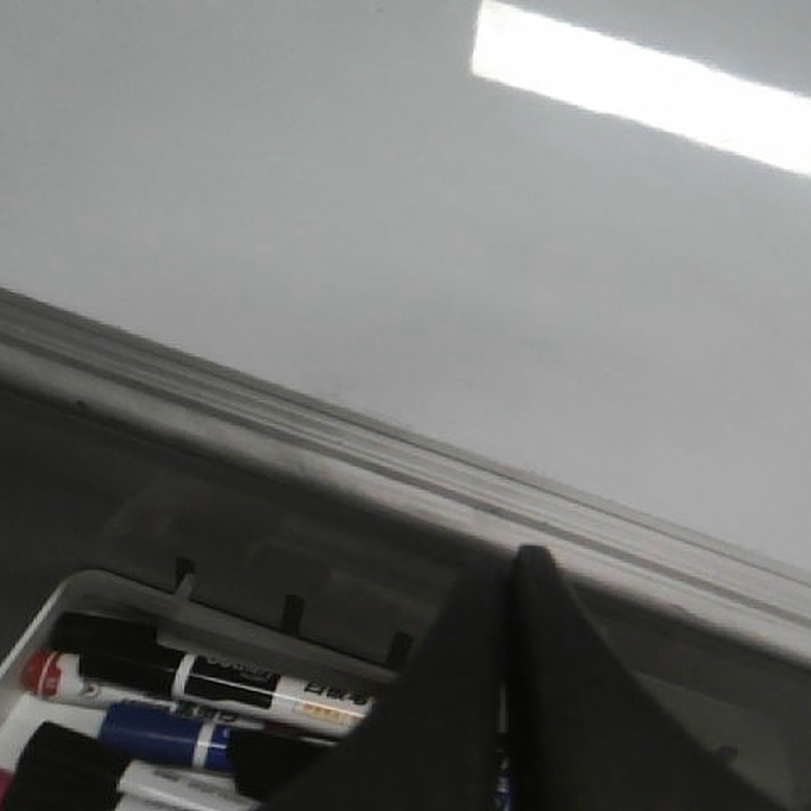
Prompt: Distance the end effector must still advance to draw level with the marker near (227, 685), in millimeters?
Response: 130 mm

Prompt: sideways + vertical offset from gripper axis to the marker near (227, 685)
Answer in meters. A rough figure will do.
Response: Left: 0.10 m, down: 0.12 m

